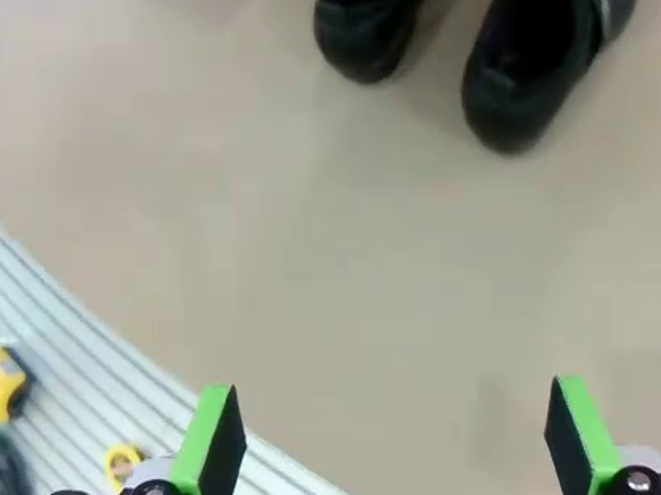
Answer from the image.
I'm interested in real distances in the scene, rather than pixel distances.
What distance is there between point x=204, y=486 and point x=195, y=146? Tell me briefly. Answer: Somewhere around 45.1 cm.
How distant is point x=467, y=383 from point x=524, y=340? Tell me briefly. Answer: 5.4 cm
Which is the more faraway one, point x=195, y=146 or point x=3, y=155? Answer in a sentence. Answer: That would be point x=3, y=155.
